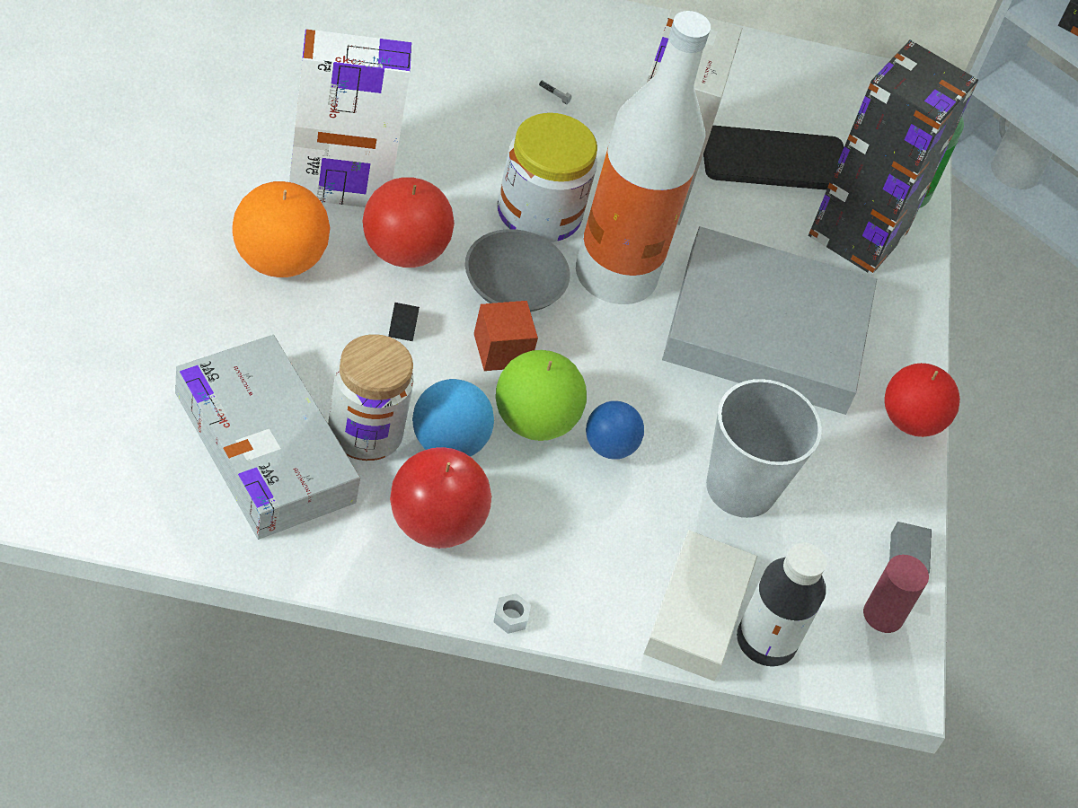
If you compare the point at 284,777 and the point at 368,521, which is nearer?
the point at 368,521

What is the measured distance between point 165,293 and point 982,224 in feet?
5.811

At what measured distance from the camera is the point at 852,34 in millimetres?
2075

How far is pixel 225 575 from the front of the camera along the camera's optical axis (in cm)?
159.4

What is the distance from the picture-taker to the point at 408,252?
177.0 cm

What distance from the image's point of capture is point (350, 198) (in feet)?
6.037

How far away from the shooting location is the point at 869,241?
1879 mm

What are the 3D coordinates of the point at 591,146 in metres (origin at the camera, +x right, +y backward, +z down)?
(0.046, -1.809, -0.227)

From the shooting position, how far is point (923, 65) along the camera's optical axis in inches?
70.25

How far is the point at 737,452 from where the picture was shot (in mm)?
1635

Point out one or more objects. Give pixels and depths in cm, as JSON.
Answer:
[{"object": "bottle", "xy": [646, 174], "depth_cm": 170.1}]

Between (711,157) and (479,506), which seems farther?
(711,157)

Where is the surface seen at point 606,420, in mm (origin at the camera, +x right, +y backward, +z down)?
(56, -1692, 14)

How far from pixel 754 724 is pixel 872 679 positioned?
0.967m

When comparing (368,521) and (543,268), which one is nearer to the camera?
(368,521)

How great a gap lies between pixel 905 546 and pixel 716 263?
1.031 feet

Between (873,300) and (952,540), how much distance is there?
1.005m

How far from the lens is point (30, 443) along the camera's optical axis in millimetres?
1637
